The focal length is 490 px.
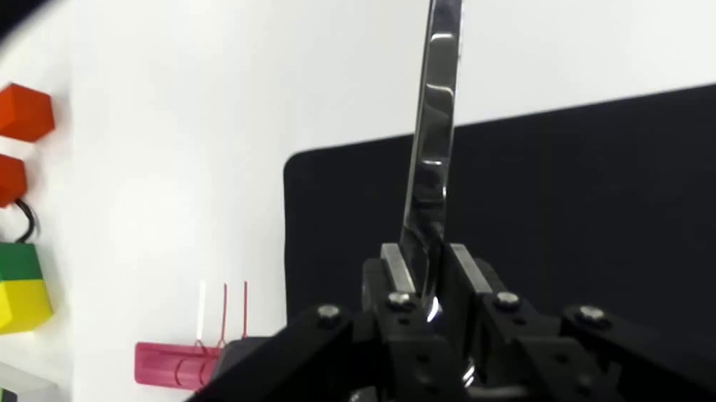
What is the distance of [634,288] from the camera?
0.342 meters

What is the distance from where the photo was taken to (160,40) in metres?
0.537

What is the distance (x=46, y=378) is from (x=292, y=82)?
0.464 m

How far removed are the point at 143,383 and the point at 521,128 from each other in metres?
0.442

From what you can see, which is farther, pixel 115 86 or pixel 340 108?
pixel 115 86

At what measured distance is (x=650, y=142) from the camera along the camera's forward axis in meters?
0.349

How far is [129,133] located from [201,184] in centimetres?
12.5

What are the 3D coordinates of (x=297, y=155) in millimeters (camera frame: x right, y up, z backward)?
(-57, 42, -455)

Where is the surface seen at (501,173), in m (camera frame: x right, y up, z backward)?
(0.110, 0.021, -0.384)

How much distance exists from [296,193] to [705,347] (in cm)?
32.5

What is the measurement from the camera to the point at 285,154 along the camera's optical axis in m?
0.461

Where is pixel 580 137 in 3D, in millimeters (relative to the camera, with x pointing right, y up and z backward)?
(161, 46, -366)

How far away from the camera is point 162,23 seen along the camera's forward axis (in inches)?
21.20

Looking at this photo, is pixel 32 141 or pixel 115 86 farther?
pixel 32 141

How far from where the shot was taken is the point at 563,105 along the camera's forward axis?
37.4cm

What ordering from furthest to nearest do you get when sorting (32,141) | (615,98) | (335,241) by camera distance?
(32,141)
(335,241)
(615,98)

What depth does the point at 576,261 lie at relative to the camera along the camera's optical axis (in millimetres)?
357

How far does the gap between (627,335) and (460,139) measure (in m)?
0.296

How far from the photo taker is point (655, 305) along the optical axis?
1.104ft

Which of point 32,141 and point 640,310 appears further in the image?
point 32,141

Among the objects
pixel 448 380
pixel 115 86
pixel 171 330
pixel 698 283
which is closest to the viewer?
pixel 448 380

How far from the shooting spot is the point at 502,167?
384 mm

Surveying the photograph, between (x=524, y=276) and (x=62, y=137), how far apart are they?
0.554 metres
